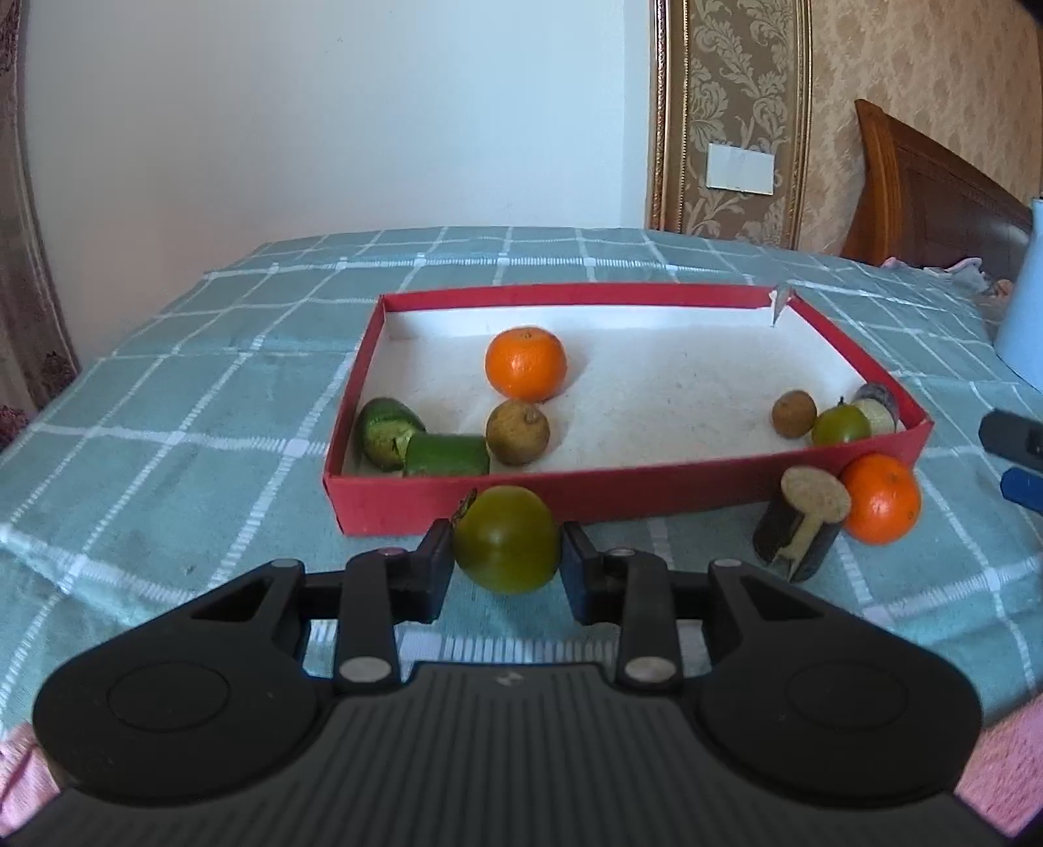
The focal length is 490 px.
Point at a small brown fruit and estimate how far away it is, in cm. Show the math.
Location: (515, 427)
Opposite edges: (494, 409), (540, 455)
Apparent size = sqrt((540 - 494)^2 + (455 - 409)^2) = 65 px
Real size: about 2.9 cm
Depth = focal length * real size / apparent size = 490 * 2.9 / 65 = 21.9 cm
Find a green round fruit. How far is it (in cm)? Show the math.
Location: (505, 539)
Opposite edges: (506, 485), (506, 593)
Apparent size = 593 - 485 = 108 px
Real size: about 3.1 cm
Depth = focal length * real size / apparent size = 490 * 3.1 / 108 = 14.1 cm
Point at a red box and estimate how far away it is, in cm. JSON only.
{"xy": [385, 504], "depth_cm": 17.5}
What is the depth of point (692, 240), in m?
0.598
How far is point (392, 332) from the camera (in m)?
0.325
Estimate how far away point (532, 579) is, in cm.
13.3
